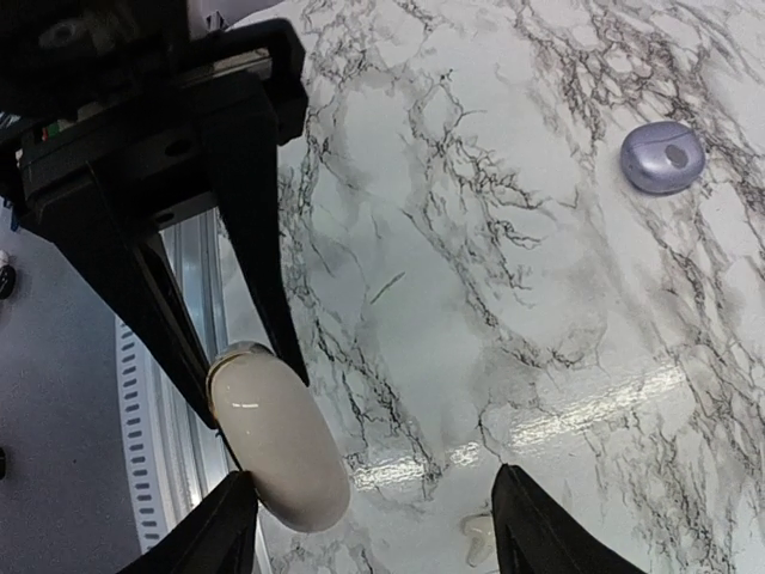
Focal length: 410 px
(1) do i go right to grab the glossy cream earbud at (269, 417)? Return a boolean.
Solution: false
(2) Distance from the jaw tips to the glossy cream earbud at (269, 417) along the approach axis?
Solution: 0.3 inches along the approach axis.
(3) wrist view, fingers at the glossy cream earbud at (269, 417), up or down?
Solution: It has to go up to point at the glossy cream earbud at (269, 417).
